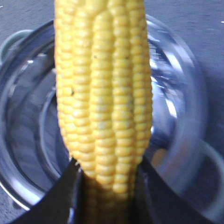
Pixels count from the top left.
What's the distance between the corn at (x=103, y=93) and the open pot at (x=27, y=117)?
~23.5 cm.
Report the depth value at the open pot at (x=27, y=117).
~29.7 cm.
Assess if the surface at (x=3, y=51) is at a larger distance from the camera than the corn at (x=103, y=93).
Yes.
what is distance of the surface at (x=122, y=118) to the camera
~9.0 cm.
